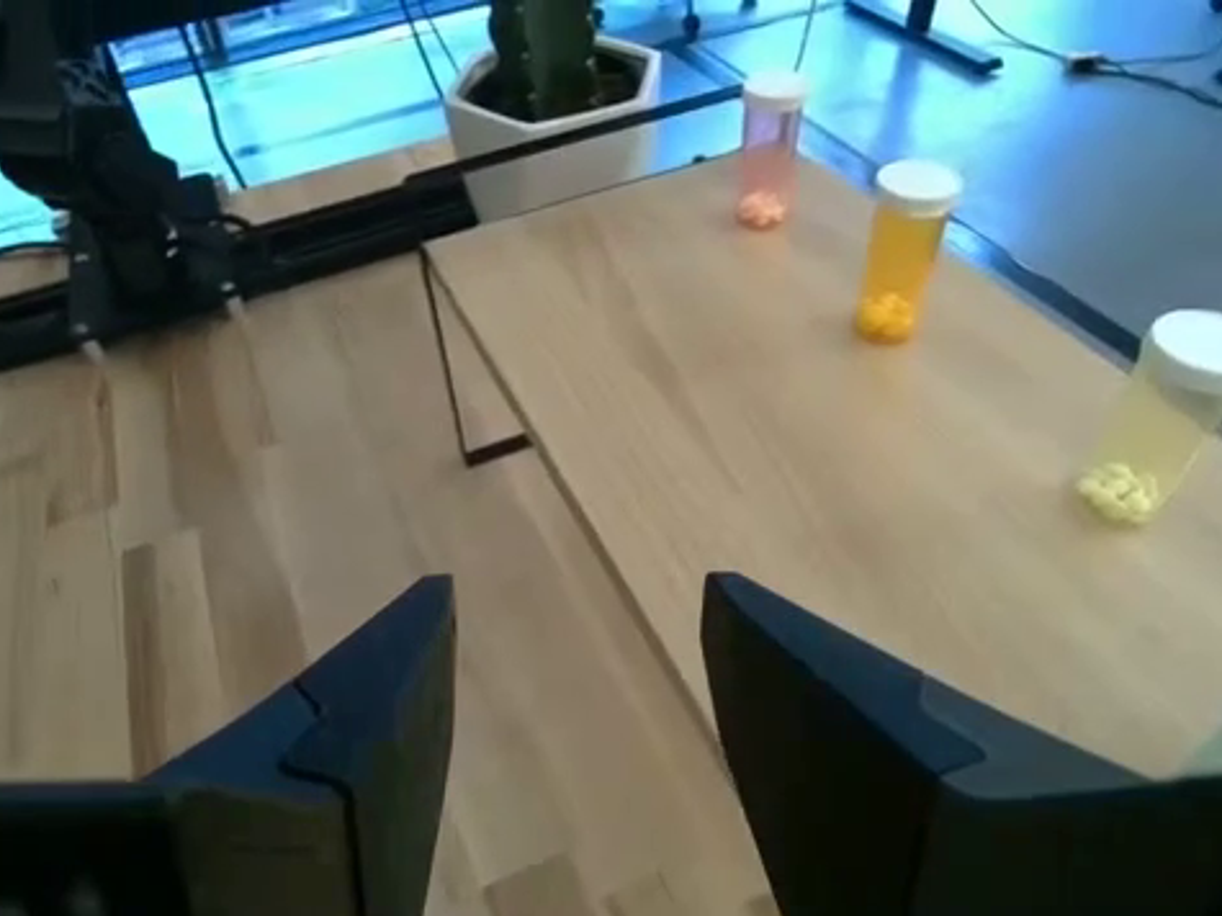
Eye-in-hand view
Which border of the image, right or left, is nearer to the cap at [1212, 351]? right
The arm sets a ruler down so it separates the yellow bottle at [922, 183] from the cap at [1212, 351]. Which side of the ruler is the cap at [1212, 351] on in the image, right or left? right
Which is nearer to bumping into the bottom border of the picture: the cap at [1212, 351] or the yellow bottle at [922, 183]? the cap
Which direction of camera yaw, right or left, would take the yellow bottle at [922, 183] farther from the middle of the image? left
A scanner reads this picture one horizontal line at a time, beginning with the top line. Which of the yellow bottle at [922, 183] or the cap at [1212, 351] does it reach first? the yellow bottle
